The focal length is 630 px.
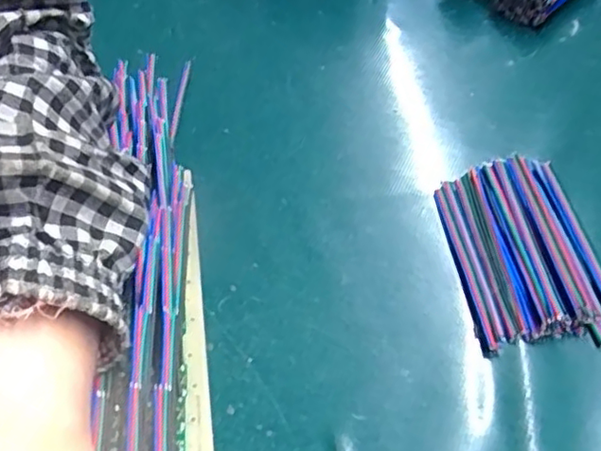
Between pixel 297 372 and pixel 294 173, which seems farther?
pixel 294 173

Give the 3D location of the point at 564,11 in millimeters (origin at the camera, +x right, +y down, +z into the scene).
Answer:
(180, -146, 423)

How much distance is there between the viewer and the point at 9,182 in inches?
8.63

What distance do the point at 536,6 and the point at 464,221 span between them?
0.618 ft

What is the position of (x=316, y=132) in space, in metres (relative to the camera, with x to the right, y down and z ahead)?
(0.009, -0.055, 0.367)

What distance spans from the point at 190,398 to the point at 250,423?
3.0 centimetres

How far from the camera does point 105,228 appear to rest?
24.9 cm

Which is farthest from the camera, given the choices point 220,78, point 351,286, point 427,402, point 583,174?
point 220,78

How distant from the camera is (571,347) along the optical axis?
0.895 feet

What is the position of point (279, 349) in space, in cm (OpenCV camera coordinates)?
(-0.9, 5.5, 27.9)

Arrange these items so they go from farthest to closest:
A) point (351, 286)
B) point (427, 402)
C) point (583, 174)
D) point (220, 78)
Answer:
point (220, 78) > point (583, 174) > point (351, 286) > point (427, 402)

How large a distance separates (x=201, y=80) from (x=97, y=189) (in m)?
0.179

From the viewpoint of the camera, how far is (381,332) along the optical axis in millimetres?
282

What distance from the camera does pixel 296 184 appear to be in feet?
1.125

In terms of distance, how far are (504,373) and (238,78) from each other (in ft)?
0.804

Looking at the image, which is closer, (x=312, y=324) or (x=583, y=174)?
(x=312, y=324)

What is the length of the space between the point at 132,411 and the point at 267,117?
0.204 metres

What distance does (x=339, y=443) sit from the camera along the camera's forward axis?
252mm

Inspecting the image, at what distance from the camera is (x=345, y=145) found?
0.359 meters

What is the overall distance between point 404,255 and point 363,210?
3.4 centimetres

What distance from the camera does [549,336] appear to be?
10.75 inches

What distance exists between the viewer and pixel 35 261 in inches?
8.44

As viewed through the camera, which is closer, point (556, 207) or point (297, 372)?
point (297, 372)
